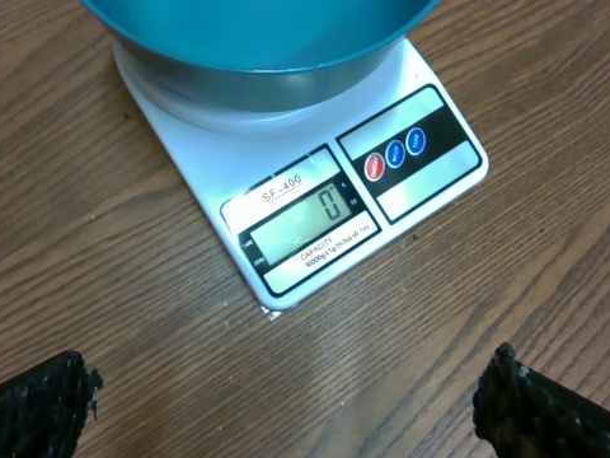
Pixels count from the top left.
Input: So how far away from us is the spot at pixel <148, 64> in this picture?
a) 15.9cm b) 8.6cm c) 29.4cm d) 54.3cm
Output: a
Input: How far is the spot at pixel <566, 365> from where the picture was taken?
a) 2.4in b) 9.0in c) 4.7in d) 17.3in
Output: b
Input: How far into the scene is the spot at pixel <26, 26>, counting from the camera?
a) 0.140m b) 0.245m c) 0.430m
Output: b
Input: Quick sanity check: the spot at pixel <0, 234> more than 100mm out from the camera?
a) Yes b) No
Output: a
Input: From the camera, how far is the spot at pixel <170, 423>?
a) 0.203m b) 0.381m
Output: a
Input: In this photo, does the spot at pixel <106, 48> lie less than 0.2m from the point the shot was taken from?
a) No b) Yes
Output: a
